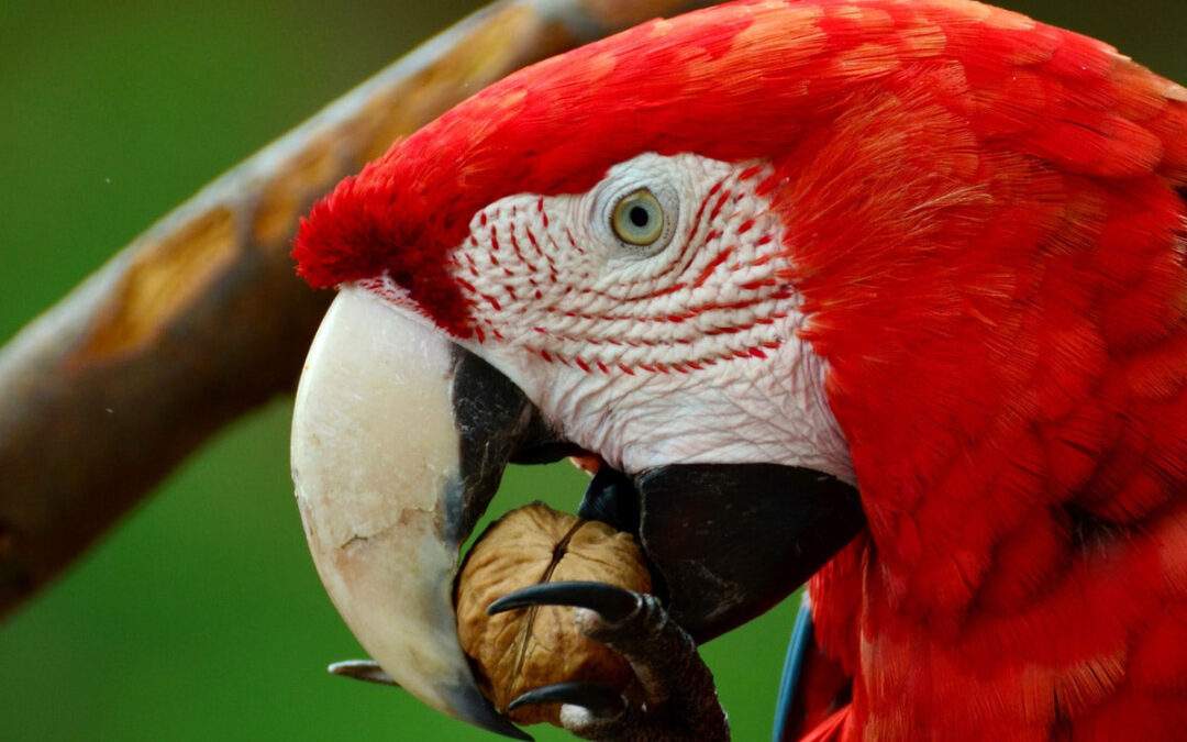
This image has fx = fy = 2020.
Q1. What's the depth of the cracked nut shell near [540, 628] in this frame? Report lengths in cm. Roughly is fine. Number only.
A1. 37

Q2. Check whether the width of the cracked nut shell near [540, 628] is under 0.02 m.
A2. No.

